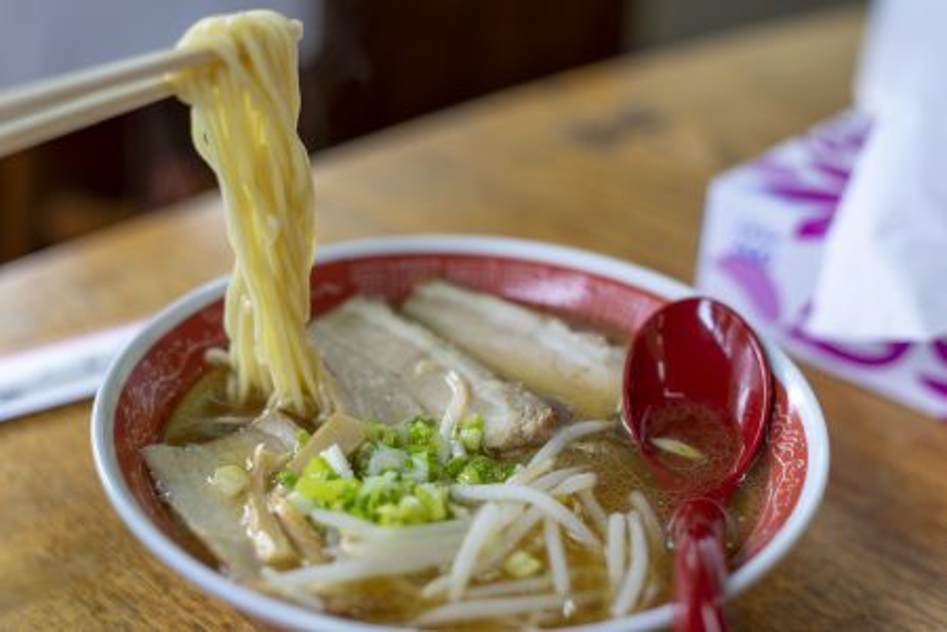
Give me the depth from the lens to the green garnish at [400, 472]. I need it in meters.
0.439 m.

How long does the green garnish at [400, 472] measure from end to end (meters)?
0.058 m.

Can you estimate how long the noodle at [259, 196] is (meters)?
0.113 m.

